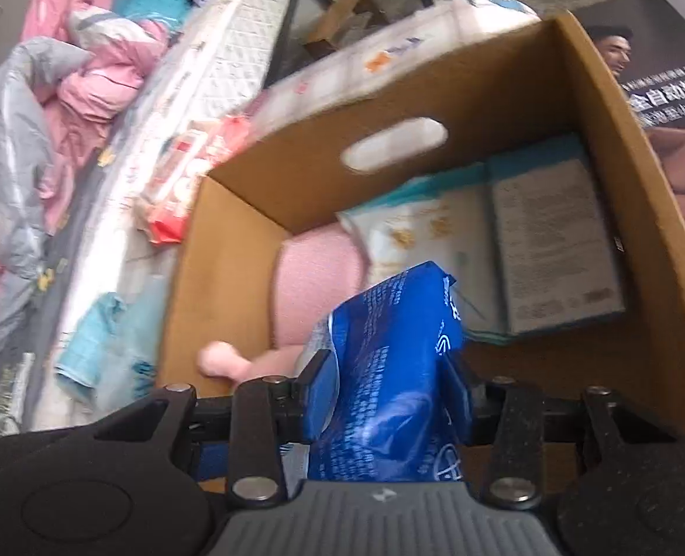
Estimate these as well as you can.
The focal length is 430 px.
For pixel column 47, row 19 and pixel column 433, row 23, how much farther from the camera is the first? About 508 mm.
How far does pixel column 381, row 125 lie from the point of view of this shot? About 275 mm.
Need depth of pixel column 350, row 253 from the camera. About 311 mm.
